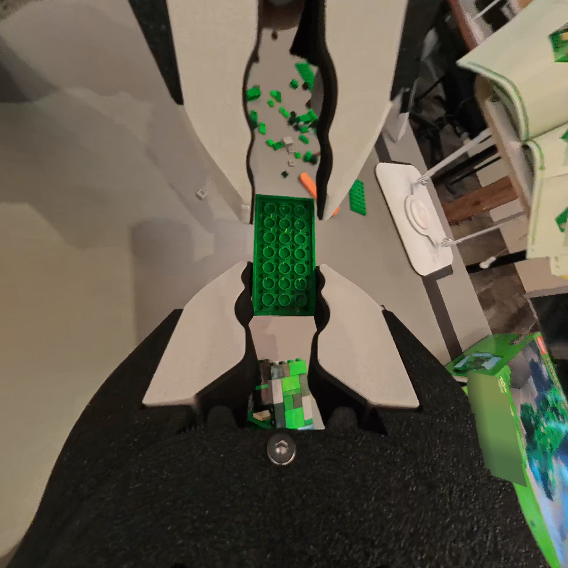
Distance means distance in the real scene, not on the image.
The estimated distance from the point at (x=487, y=334) to the point at (x=11, y=482) is 697 millimeters.
Between the point at (x=210, y=4) and the point at (x=31, y=148), the one that lies farther from the camera is the point at (x=31, y=148).
From the viewpoint of this photo, the point at (x=438, y=56) is 3112 millimeters away.
Checking the point at (x=11, y=482) against the point at (x=130, y=111), the farther from the camera turns out to be the point at (x=130, y=111).
The straight-line distance between the point at (x=130, y=111) and the point at (x=438, y=56) is 4570 millimeters.
